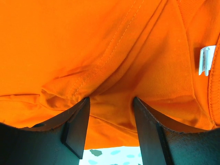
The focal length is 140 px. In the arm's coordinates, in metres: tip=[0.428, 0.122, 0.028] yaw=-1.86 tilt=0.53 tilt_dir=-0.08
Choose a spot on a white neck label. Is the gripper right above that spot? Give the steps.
White neck label: at (205, 60)
Where the gripper would land: (112, 97)
Gap right in the picture ~ 0.093 m
Gap up in the picture ~ 0.044 m
Picture right, in the arm's axes = (cos(yaw), sin(yaw)) = (cos(-1.86), sin(-1.86)) = (-0.285, -0.958)
Picture up, in the arm's axes = (-sin(yaw), cos(yaw)) = (0.958, -0.285)
Move = gap right * picture right + gap up * picture up = 0.093 * (-0.285, -0.958) + 0.044 * (0.958, -0.285) = (0.016, -0.102) m
Goal = tip + move = (0.428, 0.122) + (0.016, -0.102) = (0.444, 0.020) m
Length of the move = sqrt(0.016**2 + (-0.102)**2) = 0.103 m
Lined up (within 0.02 m)? 0.103 >= 0.02, so no
